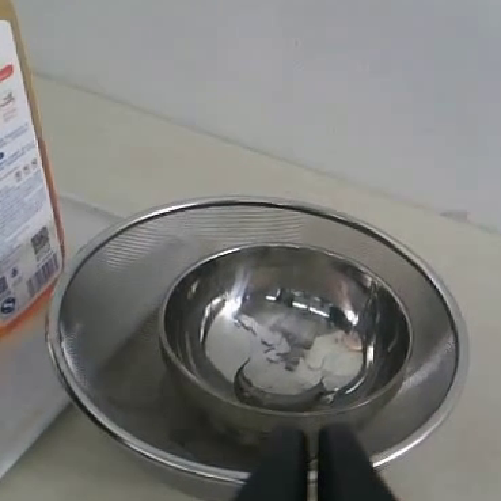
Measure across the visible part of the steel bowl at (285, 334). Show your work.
Physical span ≈ 14.1 cm
Opposite edges: (160, 341), (410, 347)
Span in the image = sqrt((410 - 160)^2 + (347 - 341)^2) = 250 px
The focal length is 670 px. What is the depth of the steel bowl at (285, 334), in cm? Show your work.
Depth = focal length * physical span / span in the image = 670 * 14.1 / 250 = 37.8 cm
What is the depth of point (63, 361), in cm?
32.5
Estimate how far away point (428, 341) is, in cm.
39.3
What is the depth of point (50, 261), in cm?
44.5
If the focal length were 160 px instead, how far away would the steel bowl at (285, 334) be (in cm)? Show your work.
Depth = focal length * physical span / span in the image = 160 * 14.1 / 250 = 9.0 cm
